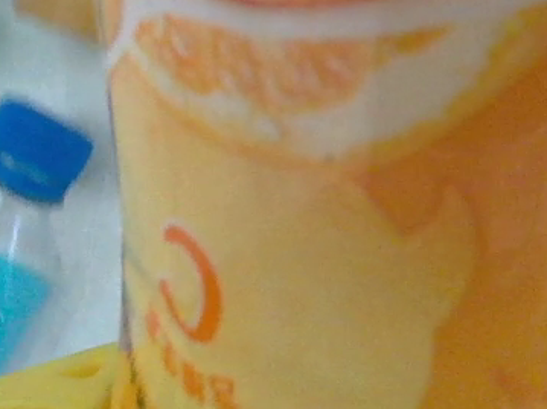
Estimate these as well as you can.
How far are the surface at [95, 309] and the blue-capped bottle near [3, 233] from each other? Roughly is fine. Spell it out.
Answer:
forty-one millimetres
I'd like the distance from the camera to the orange-filled plastic bottle near [453, 157]. Roughly is fine. Spell it out.
Answer:
sixty millimetres
I want to know how far the surface at [108, 307] is from the camera. Roughly is fine. Spell it out.
Answer:
two hundred sixteen millimetres
Could you estimate how far the blue-capped bottle near [3, 233] is from the camera? Roughly is fine. Spell it out.
Answer:
two hundred seventeen millimetres
Any idea how far the orange-filled plastic bottle near [453, 157] is from the surface at [108, 307]? Roughly is fine. Spell it out.
Answer:
one hundred seventy-eight millimetres
Which lies at the greater depth: the surface at [95, 309] or the surface at [265, 388]?
Answer:
the surface at [95, 309]
Tell me the distance between the camera and the surface at [290, 201]. Roughly is fine. Spell it out.
Answer:
sixty-two millimetres
